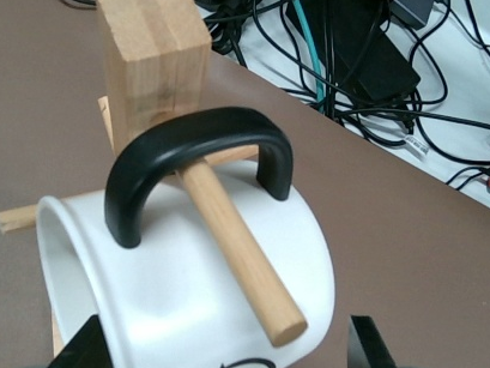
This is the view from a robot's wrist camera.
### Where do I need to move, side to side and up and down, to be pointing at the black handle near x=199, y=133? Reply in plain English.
Slide 0.2 inches to the left and 3.0 inches up.

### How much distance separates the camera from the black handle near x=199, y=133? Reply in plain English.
Roughly 5.0 inches from the viewpoint.

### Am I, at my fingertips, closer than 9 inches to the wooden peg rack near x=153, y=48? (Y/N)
Y

